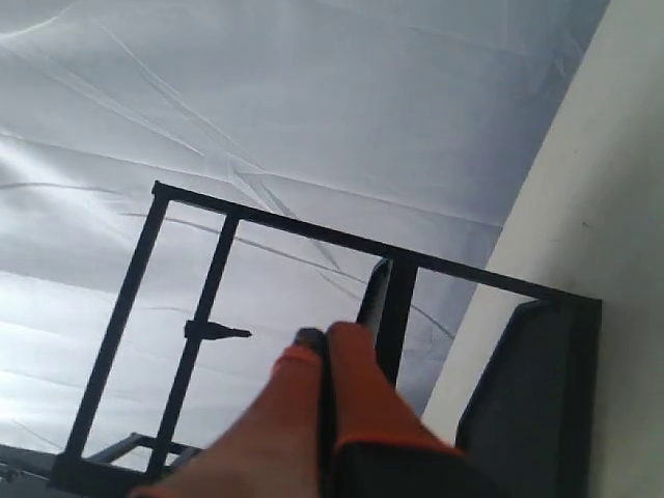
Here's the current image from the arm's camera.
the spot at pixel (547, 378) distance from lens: 18in
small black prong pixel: (220, 332)
